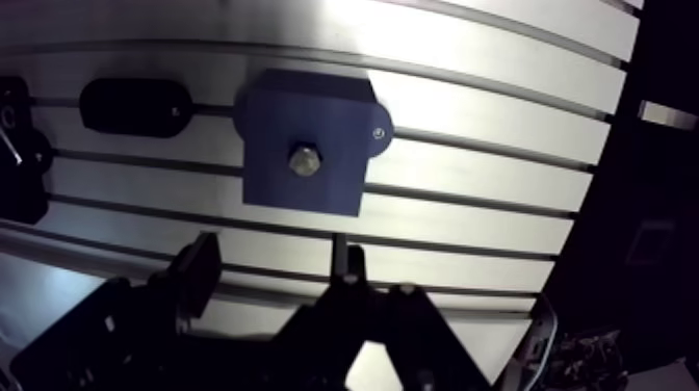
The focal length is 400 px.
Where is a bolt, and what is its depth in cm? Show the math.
Pixel: (304, 162)
Opposite edges: (289, 161), (320, 161)
Size in pixels = 320 - 289 = 31 px
Real size ~ 1.8 cm
Distance = focal length * real size / size in pixels = 400 * 1.8 / 31 = 23.2 cm
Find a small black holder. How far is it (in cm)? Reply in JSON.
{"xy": [25, 147], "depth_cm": 28.2}
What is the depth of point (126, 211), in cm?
33.2
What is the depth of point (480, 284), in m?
0.372
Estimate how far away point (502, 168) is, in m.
0.311
